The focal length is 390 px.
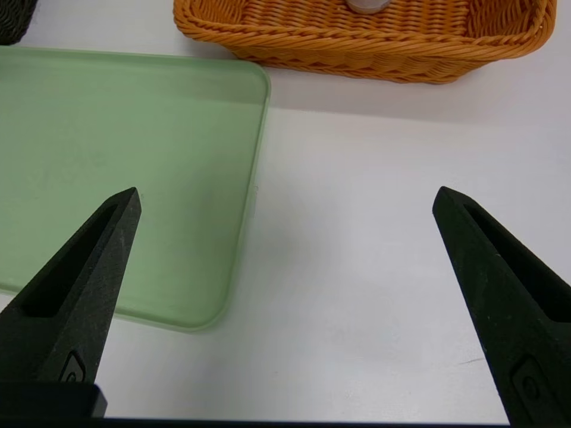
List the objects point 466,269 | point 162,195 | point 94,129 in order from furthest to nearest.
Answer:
point 94,129 > point 162,195 > point 466,269

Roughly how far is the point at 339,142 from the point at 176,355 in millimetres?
244

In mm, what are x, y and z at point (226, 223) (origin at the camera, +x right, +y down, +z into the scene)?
(-55, 9, 355)

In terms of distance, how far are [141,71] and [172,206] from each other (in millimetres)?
165

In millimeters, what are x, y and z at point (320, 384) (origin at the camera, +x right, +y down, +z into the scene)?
(27, 138, 313)

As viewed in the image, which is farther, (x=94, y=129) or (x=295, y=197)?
(x=94, y=129)

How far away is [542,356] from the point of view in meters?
0.07

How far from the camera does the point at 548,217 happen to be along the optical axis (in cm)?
34.4

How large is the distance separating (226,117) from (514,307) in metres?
0.34

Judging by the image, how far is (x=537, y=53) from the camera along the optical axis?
392 millimetres

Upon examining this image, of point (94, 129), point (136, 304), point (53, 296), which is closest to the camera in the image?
point (53, 296)

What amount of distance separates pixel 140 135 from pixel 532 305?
381 mm

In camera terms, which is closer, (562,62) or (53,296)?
(53,296)

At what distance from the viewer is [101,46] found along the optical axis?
427mm

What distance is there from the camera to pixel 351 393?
0.31 metres

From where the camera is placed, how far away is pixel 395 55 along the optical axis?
1.057ft

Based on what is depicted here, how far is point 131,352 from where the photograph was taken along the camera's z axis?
1.074ft

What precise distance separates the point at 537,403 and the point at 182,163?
347 millimetres

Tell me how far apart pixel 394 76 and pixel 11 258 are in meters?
0.41

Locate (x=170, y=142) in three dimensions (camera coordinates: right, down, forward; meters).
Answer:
(-0.117, -0.073, 0.384)

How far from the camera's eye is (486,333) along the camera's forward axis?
0.307 ft

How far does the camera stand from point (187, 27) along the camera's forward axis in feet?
1.05

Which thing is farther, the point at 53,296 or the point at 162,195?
the point at 162,195
